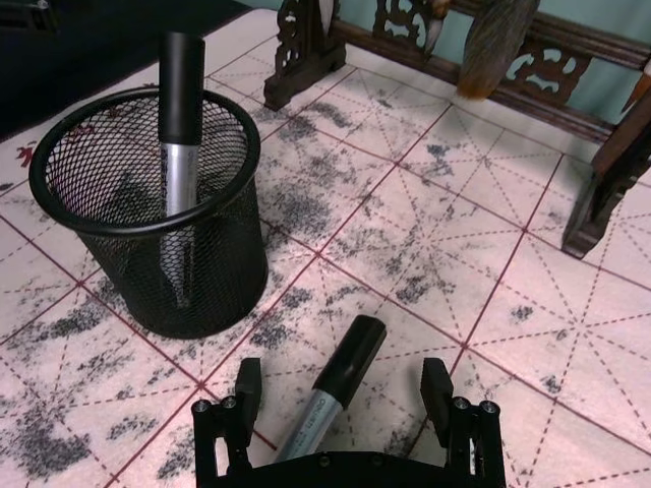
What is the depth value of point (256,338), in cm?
21.8 cm
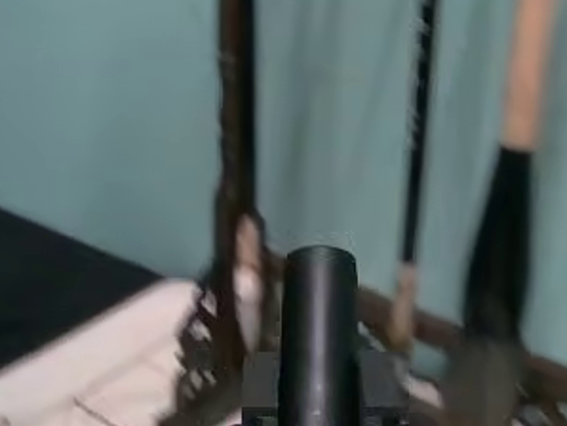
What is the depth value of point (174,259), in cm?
59.8 cm
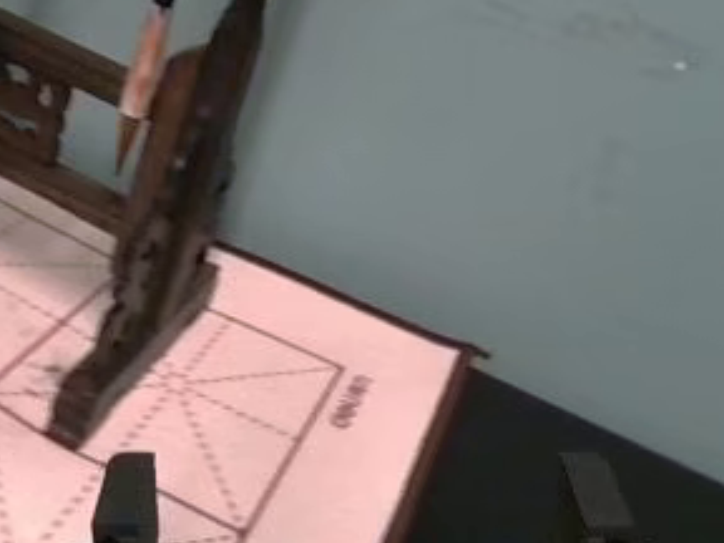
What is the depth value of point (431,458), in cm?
37.1 cm
